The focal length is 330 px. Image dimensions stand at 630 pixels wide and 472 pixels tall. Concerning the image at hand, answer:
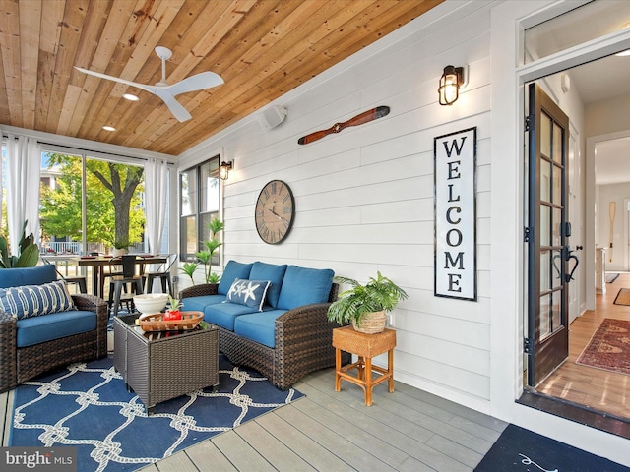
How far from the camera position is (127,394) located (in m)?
2.54

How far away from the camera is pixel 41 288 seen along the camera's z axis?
3102mm

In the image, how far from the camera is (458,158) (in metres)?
2.38

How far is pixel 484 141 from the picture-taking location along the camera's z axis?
7.43 ft

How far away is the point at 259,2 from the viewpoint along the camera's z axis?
7.79 ft

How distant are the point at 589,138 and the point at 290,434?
551cm

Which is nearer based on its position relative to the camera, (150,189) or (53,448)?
(53,448)

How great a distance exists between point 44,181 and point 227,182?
313 centimetres

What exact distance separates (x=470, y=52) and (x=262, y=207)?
2829mm

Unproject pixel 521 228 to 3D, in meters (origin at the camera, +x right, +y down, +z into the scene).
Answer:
(1.32, -0.05, 2.13)

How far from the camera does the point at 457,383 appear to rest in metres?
2.39

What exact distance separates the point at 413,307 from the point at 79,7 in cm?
338

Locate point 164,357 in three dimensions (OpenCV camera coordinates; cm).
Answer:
(-104, 84, 230)

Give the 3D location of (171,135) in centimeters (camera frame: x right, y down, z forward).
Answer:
(-231, -163, 538)

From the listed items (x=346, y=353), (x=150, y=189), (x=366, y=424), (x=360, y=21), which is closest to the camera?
(x=366, y=424)

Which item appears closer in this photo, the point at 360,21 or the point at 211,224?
the point at 360,21

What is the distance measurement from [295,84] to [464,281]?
274cm

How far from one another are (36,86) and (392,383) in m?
4.73

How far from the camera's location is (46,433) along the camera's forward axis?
2.00 meters

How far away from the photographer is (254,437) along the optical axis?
1.98m

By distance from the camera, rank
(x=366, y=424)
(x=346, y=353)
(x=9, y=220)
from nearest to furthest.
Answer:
(x=366, y=424) → (x=346, y=353) → (x=9, y=220)

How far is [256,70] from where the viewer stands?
3.36 metres

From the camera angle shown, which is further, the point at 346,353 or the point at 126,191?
the point at 126,191
